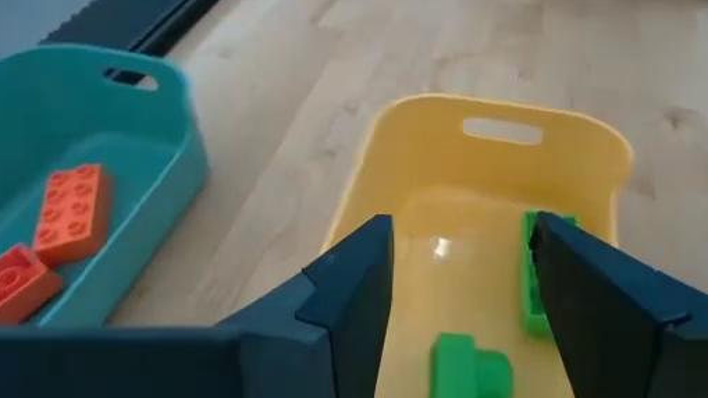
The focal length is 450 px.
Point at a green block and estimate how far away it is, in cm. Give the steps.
Position in the image: (472, 375)
Edge pixels: (431, 370), (512, 370)
Size in the image = 512 − 431 = 81 px
True size ≈ 4.0 cm
Distance from the camera = focal length × true size ÷ size in the image = 450 × 4.0 ÷ 81 = 22.2 cm
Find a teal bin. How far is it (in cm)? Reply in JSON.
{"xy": [61, 118], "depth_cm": 32.8}
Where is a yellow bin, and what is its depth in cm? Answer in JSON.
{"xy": [469, 160], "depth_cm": 29.3}
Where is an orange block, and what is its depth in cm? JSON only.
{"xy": [74, 220], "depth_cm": 27.5}
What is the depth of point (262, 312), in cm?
6.3
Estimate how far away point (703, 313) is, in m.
0.061
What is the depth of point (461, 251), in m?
0.287
